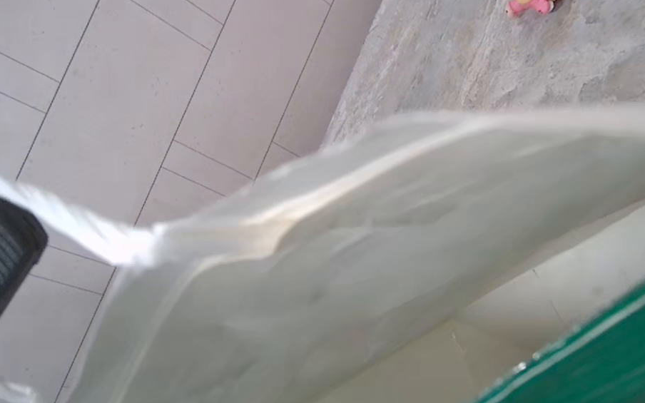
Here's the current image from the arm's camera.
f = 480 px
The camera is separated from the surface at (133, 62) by 667 millimeters.
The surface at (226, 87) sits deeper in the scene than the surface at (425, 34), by 131 millimeters.
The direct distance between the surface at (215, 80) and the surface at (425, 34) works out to 303 millimeters.
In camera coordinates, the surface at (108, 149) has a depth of 671 millimeters.
